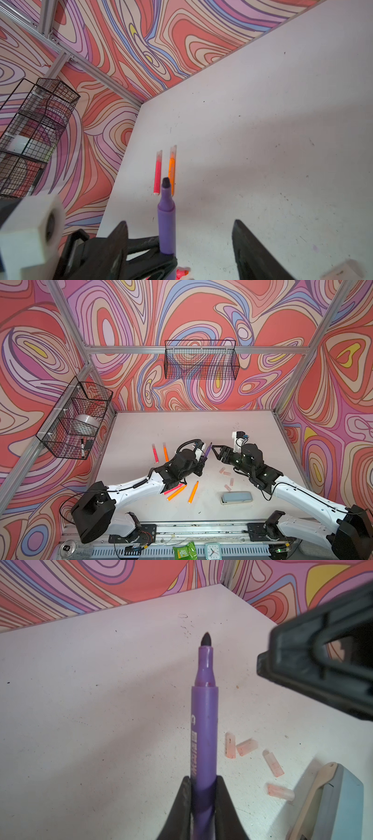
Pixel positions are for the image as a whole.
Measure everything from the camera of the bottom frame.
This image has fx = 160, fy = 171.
Q1. How far does the camera sit from the grey-blue stapler at (334, 802)?
Options: 128 mm | 193 mm
A1. 193 mm

Q2. How far does the camera sit from the surface at (72, 657)?
Options: 204 mm | 119 mm | 601 mm | 350 mm
A2. 350 mm

Q3. How far does the camera sit from the white tabletop at (72, 705)?
Options: 294 mm | 77 mm | 39 mm | 150 mm
A3. 294 mm

Q4. How far does the camera sit from the slim purple felt-tip pen at (204, 715)?
Options: 26 mm | 80 mm | 139 mm | 46 mm
A4. 80 mm

Q5. How far does the camera sit from the surface at (24, 714)?
Options: 430 mm | 280 mm
A5. 280 mm

Q6. How far does the camera sit from the surface at (15, 758)?
Options: 246 mm | 492 mm | 983 mm | 123 mm
A6. 246 mm

Q7. How much farther into the scene does the surface at (87, 780) lie than the surface at (212, 657)?
Options: 74 mm | 155 mm
A7. 155 mm

Q8. Can you tell me whether the surface at (353, 817) or the surface at (361, 750) is closer to the camera?
Options: the surface at (361, 750) | the surface at (353, 817)
A8. the surface at (353, 817)

